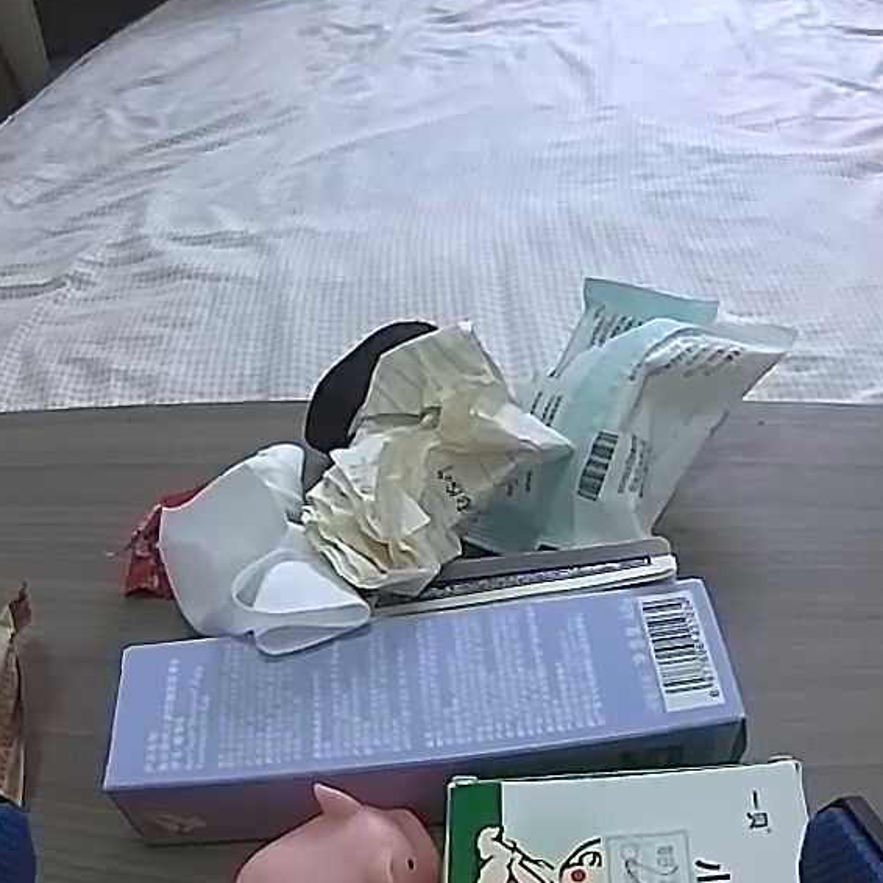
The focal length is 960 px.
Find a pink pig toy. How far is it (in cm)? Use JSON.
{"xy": [343, 880], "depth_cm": 19.8}
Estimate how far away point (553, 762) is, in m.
0.212
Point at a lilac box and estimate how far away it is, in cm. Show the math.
Location: (223, 746)
Endpoints: (107, 756), (733, 680)
Size in the image = √((733 − 107)² + (756 − 680)²) = 631 px
Physical size ≈ 15.0 cm
Depth = focal length × physical size ÷ size in the image = 960 × 15.0 ÷ 631 = 22.8 cm
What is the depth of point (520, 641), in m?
0.230
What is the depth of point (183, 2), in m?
1.271
